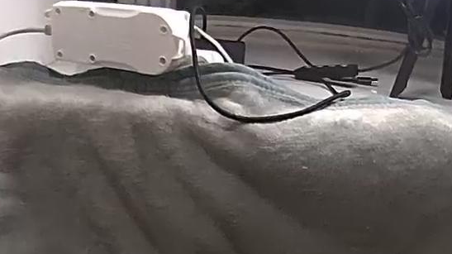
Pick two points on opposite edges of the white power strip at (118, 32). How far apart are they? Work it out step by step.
Real size ≈ 5.3 cm
Edge pixels: (118, 68), (119, 3)
Apparent size = √((119 - 118)² + (68 - 3)²) = 65 px
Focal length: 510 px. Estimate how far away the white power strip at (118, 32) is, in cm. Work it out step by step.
Depth = focal length × real size / apparent size = 510 × 5.3 / 65 = 41.6 cm
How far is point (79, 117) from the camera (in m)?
0.383
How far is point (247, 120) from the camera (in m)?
0.359
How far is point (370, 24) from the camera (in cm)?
108.8
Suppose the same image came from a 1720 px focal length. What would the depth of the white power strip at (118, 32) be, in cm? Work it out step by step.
Depth = focal length × real size / apparent size = 1720 × 5.3 / 65 = 140.2 cm
